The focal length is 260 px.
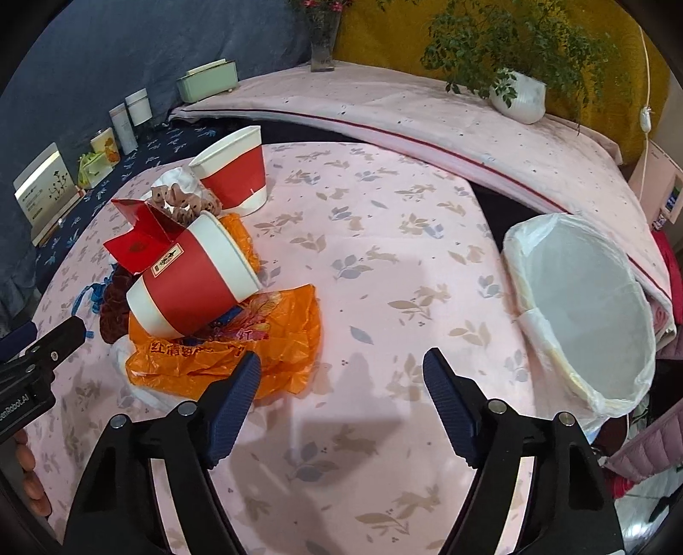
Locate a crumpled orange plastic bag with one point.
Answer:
(240,355)

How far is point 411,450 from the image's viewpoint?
0.455 ft

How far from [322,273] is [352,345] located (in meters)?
0.070

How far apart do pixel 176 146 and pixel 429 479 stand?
2.707 feet

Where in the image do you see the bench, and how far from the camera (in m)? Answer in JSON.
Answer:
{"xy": [384, 240], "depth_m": 0.246}

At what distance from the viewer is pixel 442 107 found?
448 millimetres

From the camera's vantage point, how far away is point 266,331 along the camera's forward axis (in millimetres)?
182

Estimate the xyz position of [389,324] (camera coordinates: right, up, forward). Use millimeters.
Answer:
(34, -28, 193)

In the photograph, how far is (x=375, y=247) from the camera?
240 mm

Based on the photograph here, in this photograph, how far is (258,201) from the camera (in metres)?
0.277

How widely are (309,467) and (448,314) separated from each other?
5.85 inches

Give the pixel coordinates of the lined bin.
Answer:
(585, 316)

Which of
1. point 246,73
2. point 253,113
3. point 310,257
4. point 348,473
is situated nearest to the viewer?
point 348,473

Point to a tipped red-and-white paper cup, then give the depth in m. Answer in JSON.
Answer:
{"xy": [192, 282], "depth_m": 0.151}

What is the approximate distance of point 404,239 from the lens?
9.66 inches

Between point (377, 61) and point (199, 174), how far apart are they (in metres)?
1.064

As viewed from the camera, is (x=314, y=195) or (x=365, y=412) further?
(x=314, y=195)

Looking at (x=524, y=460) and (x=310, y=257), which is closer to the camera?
(x=524, y=460)

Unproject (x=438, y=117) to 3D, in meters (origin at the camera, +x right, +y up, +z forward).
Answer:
(0.177, 0.315, 0.396)

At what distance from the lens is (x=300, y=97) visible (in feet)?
1.414

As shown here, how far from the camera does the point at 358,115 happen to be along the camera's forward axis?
0.366 metres
